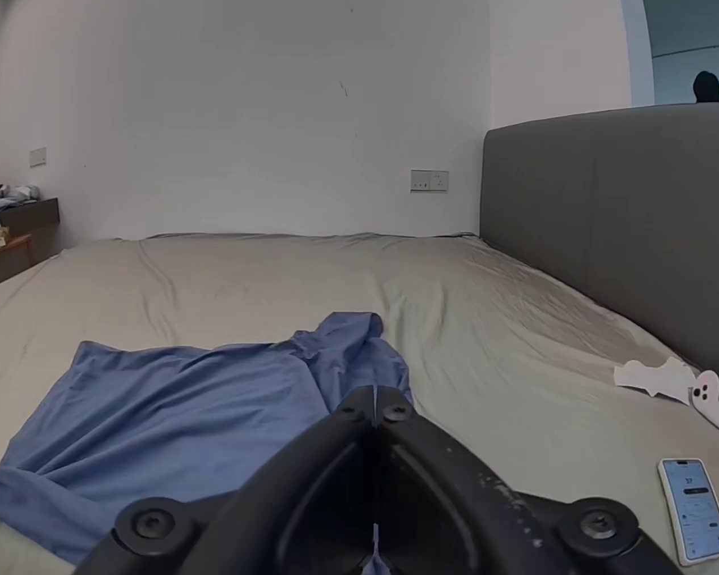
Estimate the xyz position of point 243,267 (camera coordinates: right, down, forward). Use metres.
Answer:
(-0.367, -0.059, 0.979)

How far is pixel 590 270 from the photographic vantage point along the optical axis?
27.36 inches

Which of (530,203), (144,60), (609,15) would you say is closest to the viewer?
(609,15)

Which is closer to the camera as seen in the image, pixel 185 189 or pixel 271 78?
pixel 271 78

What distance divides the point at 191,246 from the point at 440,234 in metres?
1.116

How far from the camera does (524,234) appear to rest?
1.011m

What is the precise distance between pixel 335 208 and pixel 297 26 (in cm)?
85.7

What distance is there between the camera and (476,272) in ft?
3.099

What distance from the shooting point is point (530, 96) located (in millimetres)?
935

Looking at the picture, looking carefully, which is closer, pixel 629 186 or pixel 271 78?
pixel 629 186

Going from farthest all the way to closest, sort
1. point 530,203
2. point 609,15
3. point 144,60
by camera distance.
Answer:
point 144,60
point 530,203
point 609,15

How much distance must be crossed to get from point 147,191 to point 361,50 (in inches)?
46.84

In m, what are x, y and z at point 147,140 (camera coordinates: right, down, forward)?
(-1.019, -0.654, 1.196)

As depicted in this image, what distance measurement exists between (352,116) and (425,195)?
48.2cm

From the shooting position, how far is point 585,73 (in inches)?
24.98

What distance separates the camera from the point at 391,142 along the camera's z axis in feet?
4.246

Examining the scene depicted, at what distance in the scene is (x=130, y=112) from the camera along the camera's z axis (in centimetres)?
113.2

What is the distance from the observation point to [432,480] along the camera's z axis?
6.5cm

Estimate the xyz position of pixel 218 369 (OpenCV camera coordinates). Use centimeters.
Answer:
(-23.1, 13.7, 49.0)

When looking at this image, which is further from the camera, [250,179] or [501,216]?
[250,179]

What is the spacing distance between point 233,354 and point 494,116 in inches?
55.07

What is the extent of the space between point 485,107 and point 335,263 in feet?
3.332

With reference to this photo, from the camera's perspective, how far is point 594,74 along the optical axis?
0.602 meters
